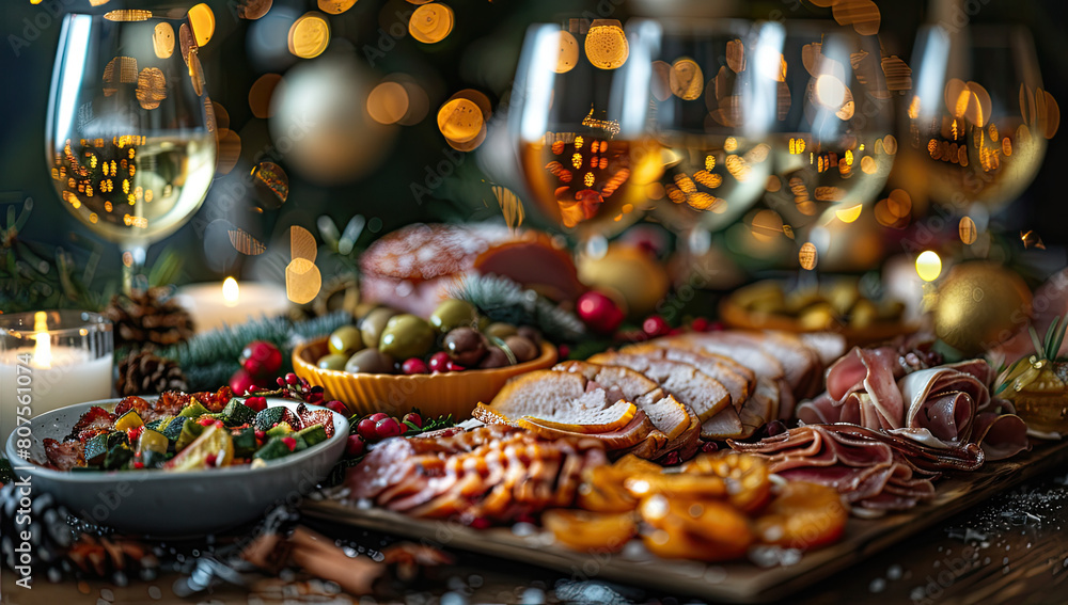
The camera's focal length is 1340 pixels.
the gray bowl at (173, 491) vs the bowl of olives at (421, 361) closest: The gray bowl.
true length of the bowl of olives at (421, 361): 5.6 inches.
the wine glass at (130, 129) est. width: 3.5 inches.
